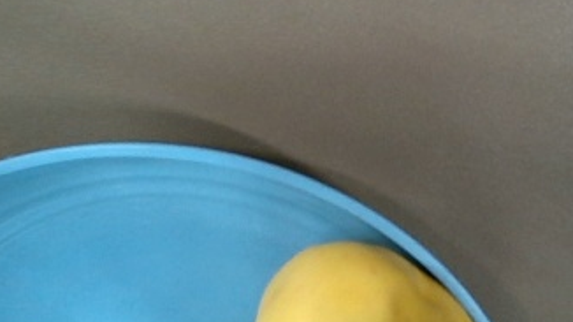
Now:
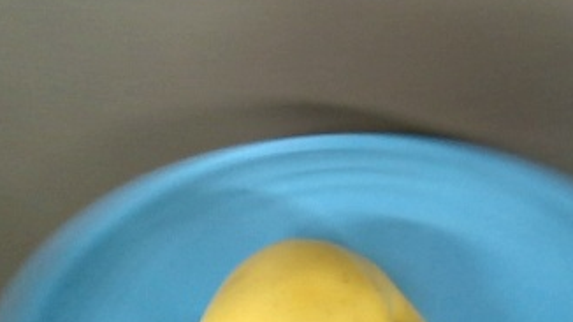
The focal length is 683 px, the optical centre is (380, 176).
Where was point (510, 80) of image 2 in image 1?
[344, 126]
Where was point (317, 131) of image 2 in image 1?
[156, 140]
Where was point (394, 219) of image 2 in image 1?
[216, 235]
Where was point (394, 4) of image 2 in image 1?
[248, 37]
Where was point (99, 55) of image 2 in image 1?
out of view
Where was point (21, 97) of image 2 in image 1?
out of view
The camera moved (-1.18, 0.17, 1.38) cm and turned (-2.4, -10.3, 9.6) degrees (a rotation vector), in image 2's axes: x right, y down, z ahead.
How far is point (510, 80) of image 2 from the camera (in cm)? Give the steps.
Same point in image 1: (344, 126)
Lens distortion: small
With the camera's turn undone = (344, 126) rotated by (2.4, 10.3, -9.6) degrees = (456, 93)
Shift in x = 456 - 510 = -54 px
Pixels from centre = 456 - 380 = 76 px
Depth = (focal length × move right - pixels from centre × move ahead) / shift = (683 × (-1.18) - 76 × 1.38) / (-54) = (-805.94 - 104.88) / (-54) = -910.82 / (-54) = 16.9 cm
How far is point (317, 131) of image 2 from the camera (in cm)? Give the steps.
Same point in image 1: (156, 140)
Lens distortion: small
With the camera's turn undone = (156, 140) rotated by (2.4, 10.3, -9.6) degrees = (280, 140)
Shift in x = 280 - 317 = -37 px
Pixels from centre = 280 - 380 = -100 px
Depth = (focal length × move right - pixels from centre × move ahead) / shift = (683 × (-1.18) - (-100) × 1.38) / (-37) = (-805.94 - (-138)) / (-37) = -667.94 / (-37) = 18.1 cm
